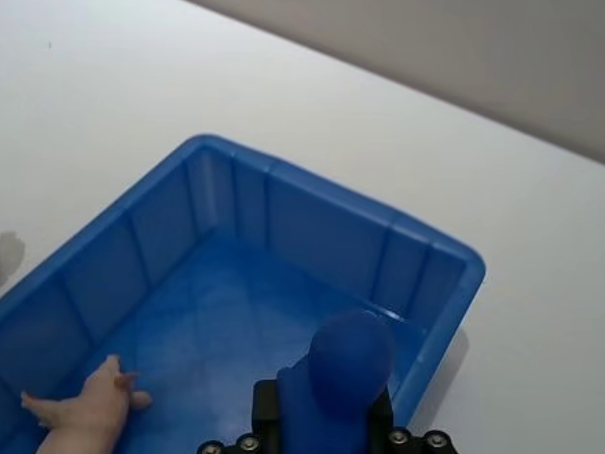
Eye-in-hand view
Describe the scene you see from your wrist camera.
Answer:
A blue plastic bin sits on a white surface, with a pinkish toy animal in the lower left of the view. Your black gripper is at the bottom edge, with a rounded dark blue object between its jaws. A greyish strip runs across the upper right corner.
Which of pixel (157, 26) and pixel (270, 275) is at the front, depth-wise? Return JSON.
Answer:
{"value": "pixel (270, 275)"}
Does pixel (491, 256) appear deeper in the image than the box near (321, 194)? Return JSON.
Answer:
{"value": true}
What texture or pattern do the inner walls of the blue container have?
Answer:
The inner walls have vertical ridges dividing them into panels.
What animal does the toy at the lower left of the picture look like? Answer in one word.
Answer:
Pig
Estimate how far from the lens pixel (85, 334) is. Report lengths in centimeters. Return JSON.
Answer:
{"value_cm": 29}
